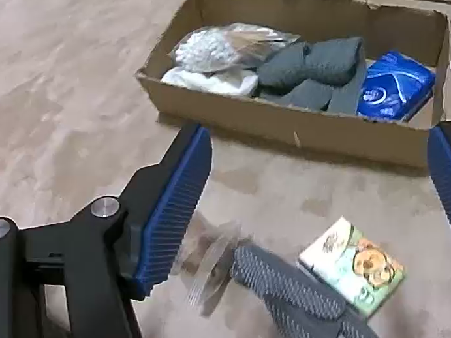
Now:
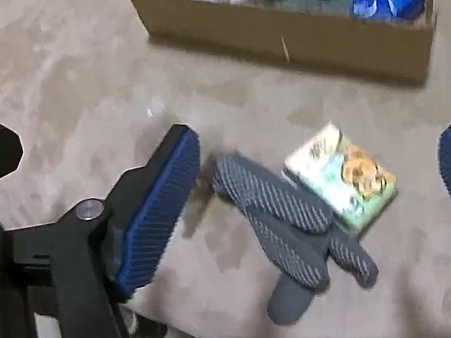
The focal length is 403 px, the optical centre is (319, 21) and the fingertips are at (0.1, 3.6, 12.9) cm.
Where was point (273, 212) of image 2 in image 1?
[288, 300]
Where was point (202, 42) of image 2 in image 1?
[213, 127]
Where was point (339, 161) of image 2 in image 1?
[350, 254]
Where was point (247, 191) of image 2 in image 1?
[264, 281]
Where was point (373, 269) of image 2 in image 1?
out of view
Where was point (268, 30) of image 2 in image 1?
[280, 122]
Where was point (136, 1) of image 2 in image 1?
[145, 85]
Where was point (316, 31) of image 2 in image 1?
[327, 127]
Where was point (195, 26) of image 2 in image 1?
[206, 113]
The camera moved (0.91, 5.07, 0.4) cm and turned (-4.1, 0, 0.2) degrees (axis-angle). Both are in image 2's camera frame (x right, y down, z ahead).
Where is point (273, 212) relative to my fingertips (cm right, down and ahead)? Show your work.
In image 1: (288, 300)
Lens distortion: too large to triangulate
Estimated depth ≈ 22.6 cm
Right of the camera ≈ -2.8 cm
Down from the camera ≈ 11.7 cm
Offset = (right, down, depth) - fingertips = (-2.8, 11.7, 22.6) - (0.1, 3.6, 12.9) = (-2.9, 8.1, 9.7) cm
Between the fingers? no
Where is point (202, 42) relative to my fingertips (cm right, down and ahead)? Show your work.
In image 1: (213, 127)
Lens distortion: too large to triangulate
Estimated depth ≈ 34.3 cm
Right of the camera ≈ -10.2 cm
Down from the camera ≈ 1.8 cm
Offset = (right, down, depth) - fingertips = (-10.2, 1.8, 34.3) - (0.1, 3.6, 12.9) = (-10.3, -1.8, 21.4) cm
Between the fingers? no
